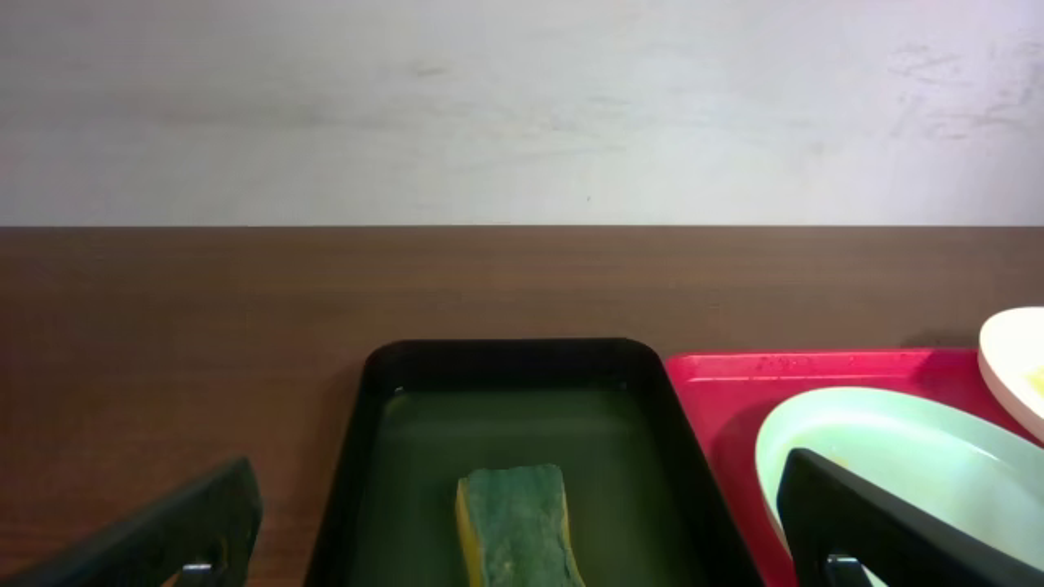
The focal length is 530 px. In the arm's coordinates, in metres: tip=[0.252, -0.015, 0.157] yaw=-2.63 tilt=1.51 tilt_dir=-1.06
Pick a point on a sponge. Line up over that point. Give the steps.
Sponge: at (513, 514)
Where the gripper would land: below the image
Error right in the image ≈ 0.000 m
Error up in the image ≈ 0.101 m
Image right, in the arm's axes = (cos(yaw), sin(yaw)) = (cos(-2.63), sin(-2.63)) = (-0.872, -0.490)
Image up, in the arm's axes = (-sin(yaw), cos(yaw)) = (0.490, -0.872)
Move = error right · image right + error up · image up = 0.000 · (-0.872, -0.490) + 0.101 · (0.490, -0.872) = (0.049, -0.088) m
New position = tip + move = (0.252, -0.015) + (0.049, -0.088) = (0.301, -0.103) m
Distance to move = √(0.049² + (-0.088)²) = 0.101 m
Lined up before the move (within 0.02 m)? 0.101 ≥ 0.02, so no
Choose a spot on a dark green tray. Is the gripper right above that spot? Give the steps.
Dark green tray: at (473, 405)
Where the gripper would land: below the image
Error right in the image ≈ -0.027 m
Error up in the image ≈ 0.205 m
Image right, in the arm's axes = (cos(yaw), sin(yaw)) = (cos(-2.63), sin(-2.63)) = (-0.872, -0.490)
Image up, in the arm's axes = (-sin(yaw), cos(yaw)) = (0.490, -0.872)
Move = error right · image right + error up · image up = -0.027 · (-0.872, -0.490) + 0.205 · (0.490, -0.872) = (0.124, -0.166) m
New position = tip + move = (0.252, -0.015) + (0.124, -0.166) = (0.376, -0.181) m
Distance to move = √(0.124² + (-0.166)²) = 0.207 m
Lined up (within 0.02 m)? 0.207 ≥ 0.02, so no
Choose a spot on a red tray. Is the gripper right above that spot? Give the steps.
Red tray: at (729, 385)
Where the gripper would land: below the image
Error right in the image ≈ 0.156 m
Error up in the image ≈ 0.235 m
Image right, in the arm's axes = (cos(yaw), sin(yaw)) = (cos(-2.63), sin(-2.63)) = (-0.872, -0.490)
Image up, in the arm's axes = (-sin(yaw), cos(yaw)) = (0.490, -0.872)
Move = error right · image right + error up · image up = 0.156 · (-0.872, -0.490) + 0.235 · (0.490, -0.872) = (-0.021, -0.281) m
New position = tip + move = (0.252, -0.015) + (-0.021, -0.281) = (0.231, -0.296) m
Distance to move = √((-0.021)² + (-0.281)²) = 0.282 m
Lined up (within 0.02 m)? 0.282 ≥ 0.02, so no
